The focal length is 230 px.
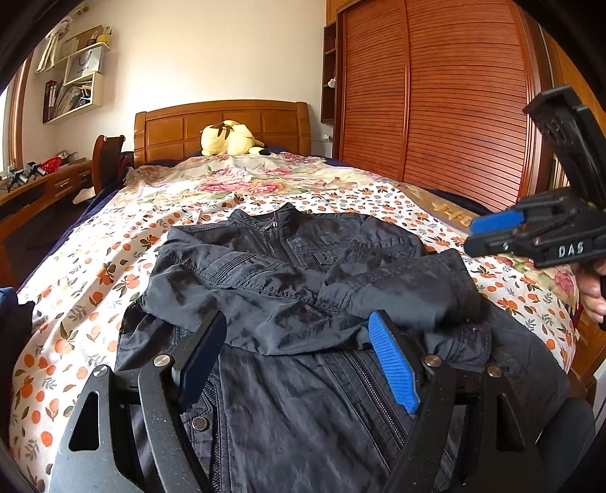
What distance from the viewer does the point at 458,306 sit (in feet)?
0.705

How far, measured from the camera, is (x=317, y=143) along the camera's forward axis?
6.143 ft

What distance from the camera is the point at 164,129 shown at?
1332 millimetres

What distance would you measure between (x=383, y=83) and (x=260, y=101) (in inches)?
38.73

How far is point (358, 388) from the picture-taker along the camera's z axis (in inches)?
6.86

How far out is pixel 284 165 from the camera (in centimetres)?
136.9

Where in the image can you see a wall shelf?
(72, 91)

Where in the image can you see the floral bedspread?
(95, 273)

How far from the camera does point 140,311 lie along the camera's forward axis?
0.245m

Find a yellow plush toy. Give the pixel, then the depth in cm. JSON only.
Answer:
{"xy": [227, 138], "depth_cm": 138.9}

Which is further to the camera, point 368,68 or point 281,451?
point 368,68

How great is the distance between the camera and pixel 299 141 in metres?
1.753

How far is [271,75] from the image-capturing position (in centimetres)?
149.1

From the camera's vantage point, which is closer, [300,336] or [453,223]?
[300,336]

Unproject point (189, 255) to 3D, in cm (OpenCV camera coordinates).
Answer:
(-17.6, -0.1, 35.4)

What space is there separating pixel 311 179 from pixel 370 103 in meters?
0.699

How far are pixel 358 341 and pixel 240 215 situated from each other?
414 mm

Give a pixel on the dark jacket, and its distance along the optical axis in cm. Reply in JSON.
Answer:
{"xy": [288, 273], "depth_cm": 34.4}

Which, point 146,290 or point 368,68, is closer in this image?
point 146,290

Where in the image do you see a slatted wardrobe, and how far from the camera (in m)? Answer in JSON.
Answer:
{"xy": [447, 95], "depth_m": 0.665}

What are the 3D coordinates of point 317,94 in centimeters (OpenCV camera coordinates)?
(18.6, -142.7, 170.5)

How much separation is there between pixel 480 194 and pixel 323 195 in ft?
2.078
